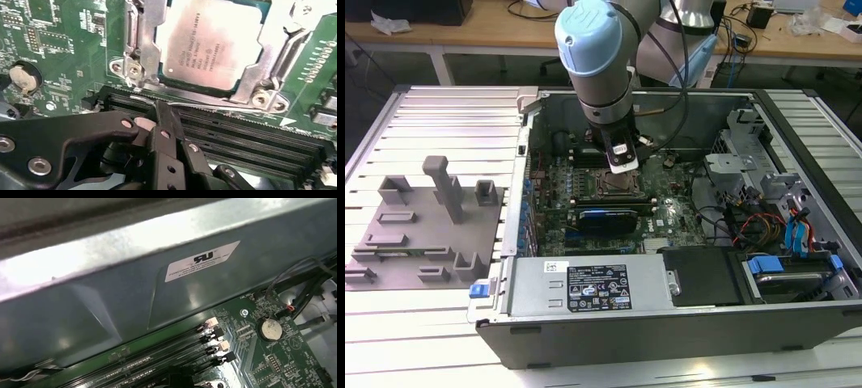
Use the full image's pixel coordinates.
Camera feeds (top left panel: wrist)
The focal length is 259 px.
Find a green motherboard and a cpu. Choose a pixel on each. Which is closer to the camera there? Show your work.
Green motherboard: at (62, 32), depth ≈ 15.1 cm
Cpu: at (211, 46), depth ≈ 12.3 cm
Comparison: 12.3 < 15.1
Closer: cpu
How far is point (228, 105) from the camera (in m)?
0.153
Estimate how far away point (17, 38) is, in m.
0.163
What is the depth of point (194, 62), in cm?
13.1
